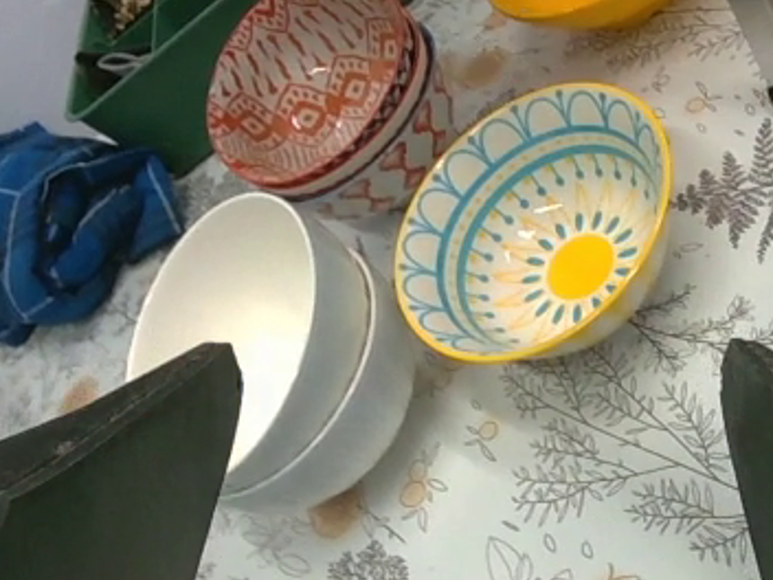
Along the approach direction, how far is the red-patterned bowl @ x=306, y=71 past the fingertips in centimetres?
29.2
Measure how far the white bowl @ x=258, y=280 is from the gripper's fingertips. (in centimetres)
23.9
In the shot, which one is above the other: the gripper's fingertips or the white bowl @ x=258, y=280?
the white bowl @ x=258, y=280
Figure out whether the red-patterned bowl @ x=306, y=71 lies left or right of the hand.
left
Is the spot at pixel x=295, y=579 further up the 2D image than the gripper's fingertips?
no
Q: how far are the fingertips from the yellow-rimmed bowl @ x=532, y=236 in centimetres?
23.3
